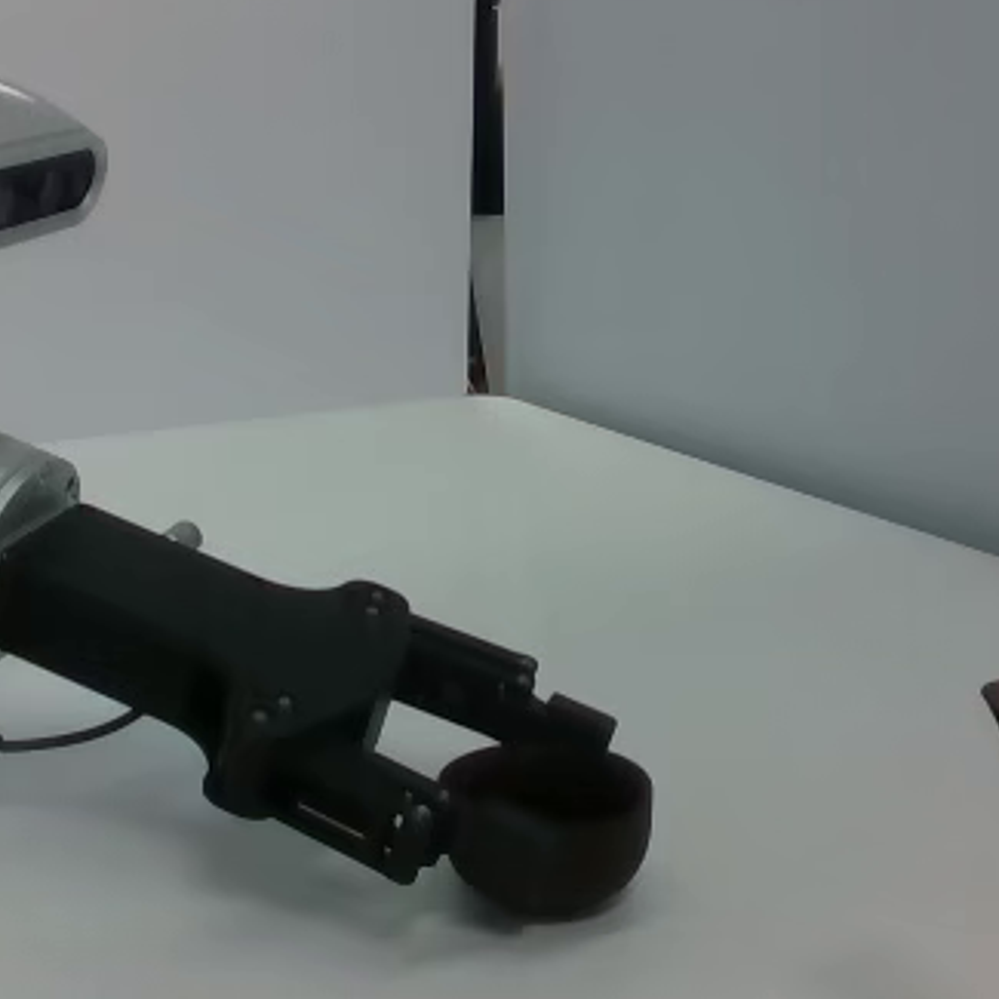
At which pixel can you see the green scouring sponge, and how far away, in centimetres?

I can't spot any green scouring sponge.

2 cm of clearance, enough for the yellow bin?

I can't answer that: there isn't a yellow bin in the photo.

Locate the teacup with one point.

column 551, row 828

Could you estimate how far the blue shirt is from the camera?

The camera can't see the blue shirt from here.

